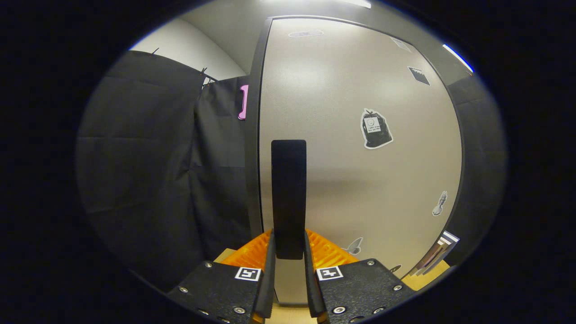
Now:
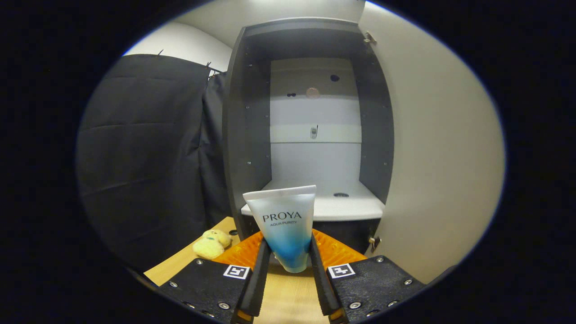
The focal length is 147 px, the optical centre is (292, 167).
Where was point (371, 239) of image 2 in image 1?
hidden
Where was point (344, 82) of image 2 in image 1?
hidden
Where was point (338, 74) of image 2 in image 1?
hidden
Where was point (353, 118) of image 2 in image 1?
hidden
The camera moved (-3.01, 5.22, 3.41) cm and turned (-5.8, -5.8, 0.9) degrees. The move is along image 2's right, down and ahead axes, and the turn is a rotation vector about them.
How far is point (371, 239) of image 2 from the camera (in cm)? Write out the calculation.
Same point in image 1: hidden, so can't triangulate
Depth by eye ≈ 27.6 cm
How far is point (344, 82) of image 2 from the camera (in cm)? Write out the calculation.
Same point in image 1: hidden, so can't triangulate
Depth by eye ≈ 47.1 cm
